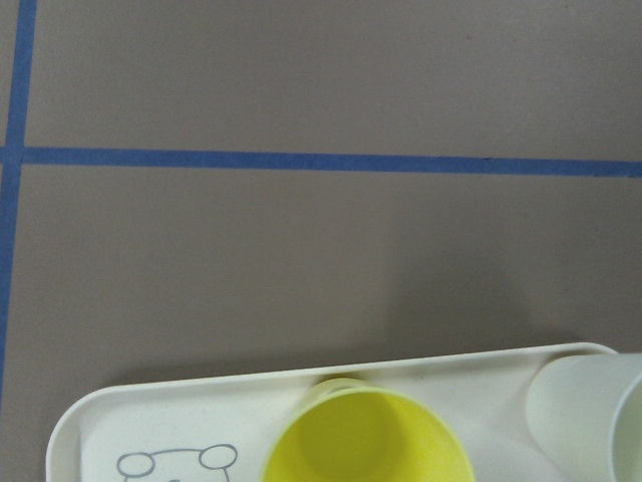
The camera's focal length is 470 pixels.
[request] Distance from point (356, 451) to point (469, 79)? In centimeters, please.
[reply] 21.7
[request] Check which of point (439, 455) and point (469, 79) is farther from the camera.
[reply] point (469, 79)
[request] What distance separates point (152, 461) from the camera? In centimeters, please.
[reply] 23.3
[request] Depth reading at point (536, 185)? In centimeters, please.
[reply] 26.8
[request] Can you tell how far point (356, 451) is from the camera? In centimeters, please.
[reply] 23.8
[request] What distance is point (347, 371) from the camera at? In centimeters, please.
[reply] 24.0
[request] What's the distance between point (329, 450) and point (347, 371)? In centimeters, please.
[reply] 4.1
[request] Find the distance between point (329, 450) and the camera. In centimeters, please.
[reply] 23.7
